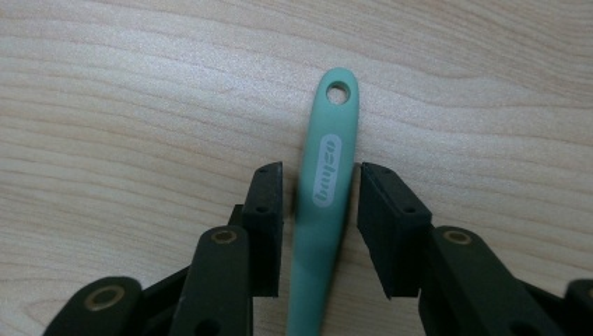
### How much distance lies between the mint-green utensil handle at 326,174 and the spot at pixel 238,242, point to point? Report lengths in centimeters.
Close to 4.5 centimeters.

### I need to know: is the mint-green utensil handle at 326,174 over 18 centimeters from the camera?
no

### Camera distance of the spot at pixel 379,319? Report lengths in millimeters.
Somewhere near 115 millimeters.

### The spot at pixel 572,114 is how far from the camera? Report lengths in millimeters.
106 millimeters, roughly.

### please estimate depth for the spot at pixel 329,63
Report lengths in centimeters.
It's about 10.7 centimeters away.

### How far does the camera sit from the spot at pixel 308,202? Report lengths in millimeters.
I'd estimate 104 millimeters.

